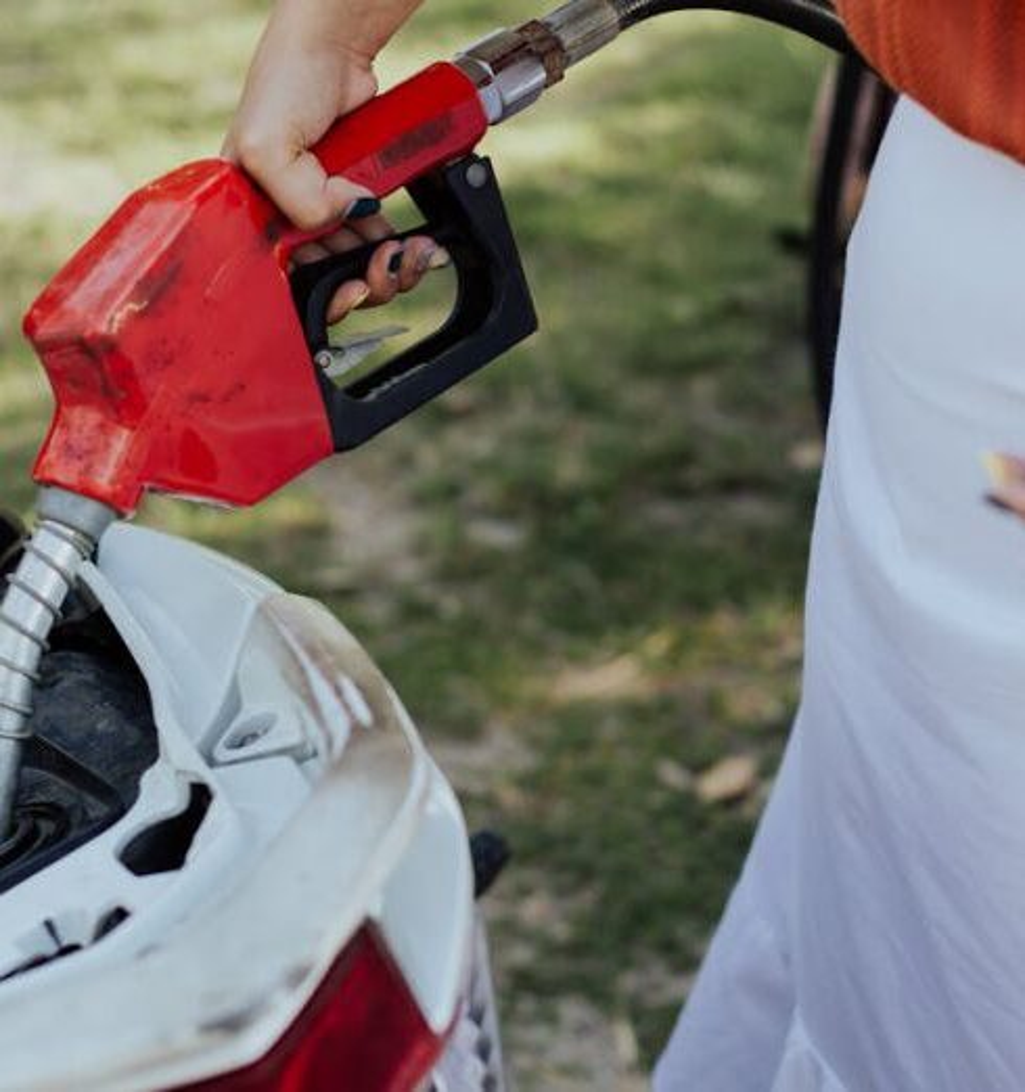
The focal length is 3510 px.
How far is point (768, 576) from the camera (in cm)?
297.2
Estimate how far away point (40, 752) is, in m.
1.581
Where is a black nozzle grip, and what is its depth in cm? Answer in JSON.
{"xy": [463, 329], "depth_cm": 177.4}
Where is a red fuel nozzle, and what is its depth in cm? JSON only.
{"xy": [214, 319], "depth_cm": 156.6}
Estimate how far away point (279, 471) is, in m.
1.627
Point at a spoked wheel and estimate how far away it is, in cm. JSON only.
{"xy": [837, 199], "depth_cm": 278.7}
